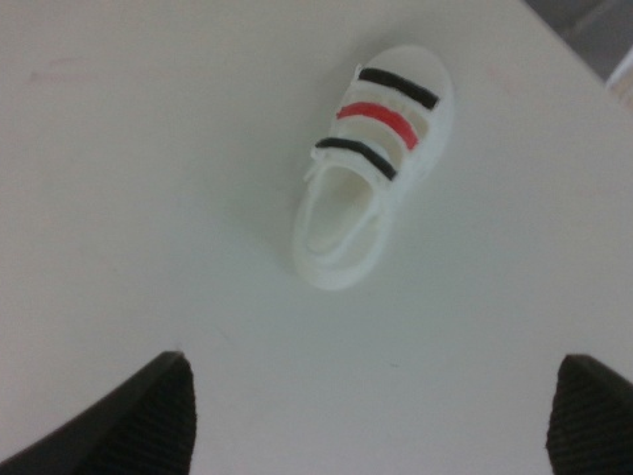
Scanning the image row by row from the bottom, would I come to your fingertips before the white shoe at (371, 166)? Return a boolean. true
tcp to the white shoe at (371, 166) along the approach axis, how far 15.6 centimetres
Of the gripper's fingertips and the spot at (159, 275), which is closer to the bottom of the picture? the gripper's fingertips
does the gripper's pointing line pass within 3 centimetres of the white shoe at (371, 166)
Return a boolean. true
